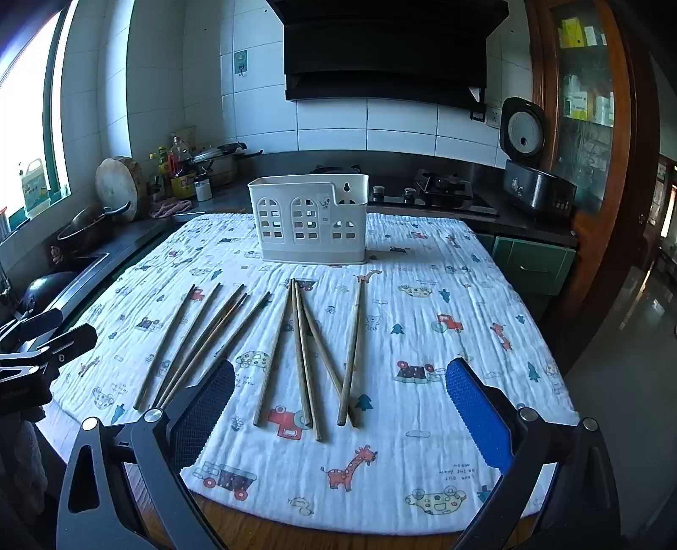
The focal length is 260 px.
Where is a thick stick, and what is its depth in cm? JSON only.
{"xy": [180, 310], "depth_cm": 34.9}
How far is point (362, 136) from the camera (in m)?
1.070
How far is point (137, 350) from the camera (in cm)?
27.6
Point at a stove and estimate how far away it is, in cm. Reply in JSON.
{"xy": [428, 190], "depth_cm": 88.8}
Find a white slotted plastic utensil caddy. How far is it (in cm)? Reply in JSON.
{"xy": [311, 218], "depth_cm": 40.5}
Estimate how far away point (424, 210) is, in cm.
75.7
